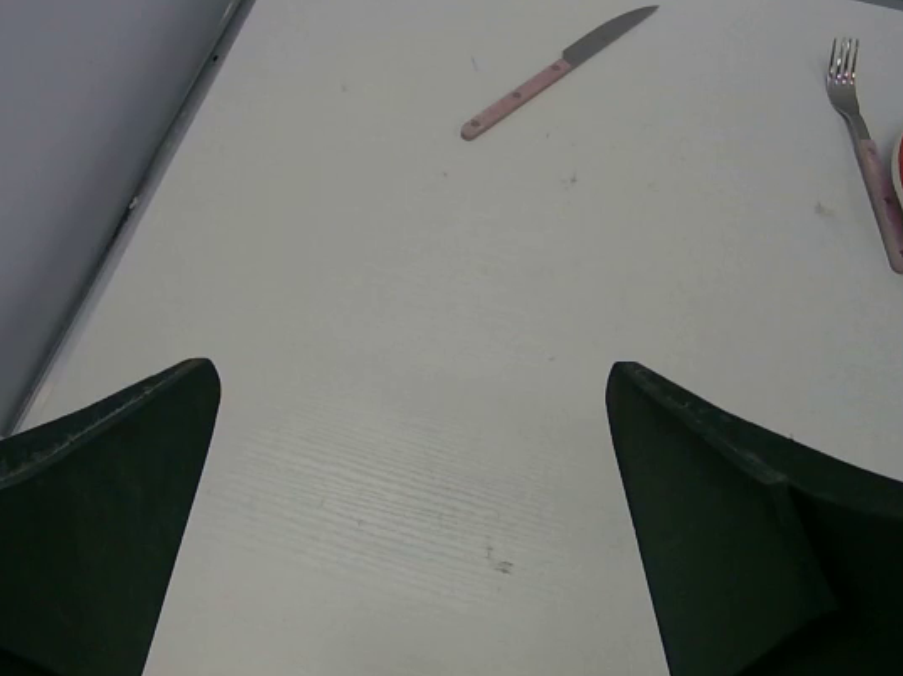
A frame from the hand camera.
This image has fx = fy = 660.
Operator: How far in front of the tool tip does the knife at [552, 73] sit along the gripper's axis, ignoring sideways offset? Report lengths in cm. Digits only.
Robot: 39.5
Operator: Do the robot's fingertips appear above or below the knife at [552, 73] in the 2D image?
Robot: below
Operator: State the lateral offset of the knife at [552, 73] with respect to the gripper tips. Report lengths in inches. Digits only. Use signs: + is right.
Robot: 3.8
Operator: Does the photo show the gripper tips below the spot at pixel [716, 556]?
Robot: no
